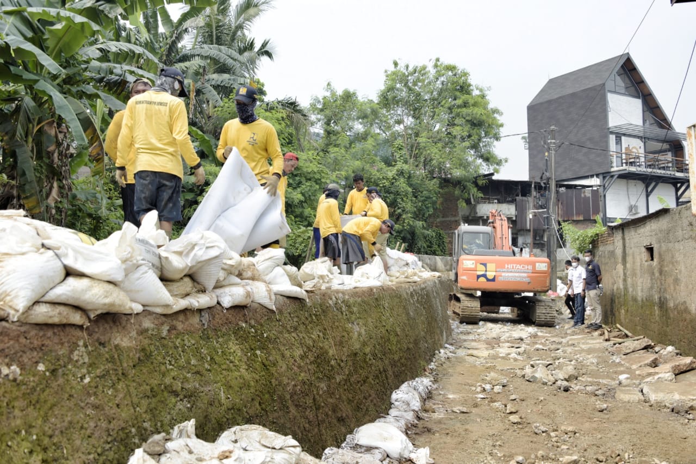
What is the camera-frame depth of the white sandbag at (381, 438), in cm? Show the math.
Edges: (357, 428), (413, 450)
Real span across the view ≈ 40.0 cm
Span in the image = sqrt((413 - 357)^2 + (450 - 428)^2) = 60 px
Focal length ≈ 580 px
Depth = focal length * real span / span in the image = 580 * 40.0 / 60 = 386.7 cm
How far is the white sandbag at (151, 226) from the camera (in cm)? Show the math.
Edges: (145, 214), (163, 245)
Real span across the view ≈ 17.2 cm
Span in the image = sqrt((163 - 145)^2 + (245 - 214)^2) = 36 px
Depth = focal length * real span / span in the image = 580 * 17.2 / 36 = 277.1 cm
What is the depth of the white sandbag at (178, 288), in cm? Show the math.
Edges: (166, 290), (194, 284)
Real span across the view ≈ 13.1 cm
Span in the image = sqrt((194 - 166)^2 + (290 - 284)^2) = 29 px
Depth = focal length * real span / span in the image = 580 * 13.1 / 29 = 262.0 cm
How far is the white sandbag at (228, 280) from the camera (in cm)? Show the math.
Edges: (215, 282), (241, 282)
Real span across the view ≈ 13.6 cm
Span in the image = 241 - 215 = 26 px
Depth = focal length * real span / span in the image = 580 * 13.6 / 26 = 303.4 cm
